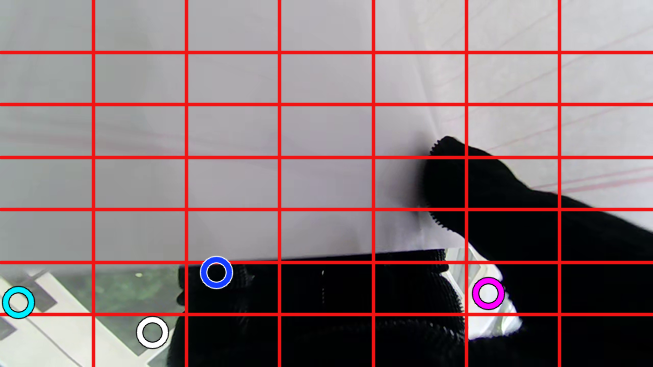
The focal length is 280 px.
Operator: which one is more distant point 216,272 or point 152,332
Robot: point 152,332
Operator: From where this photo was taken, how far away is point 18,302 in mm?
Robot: 281 millimetres
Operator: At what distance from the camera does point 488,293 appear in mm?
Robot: 636 millimetres
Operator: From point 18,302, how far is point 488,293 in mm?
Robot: 781 millimetres
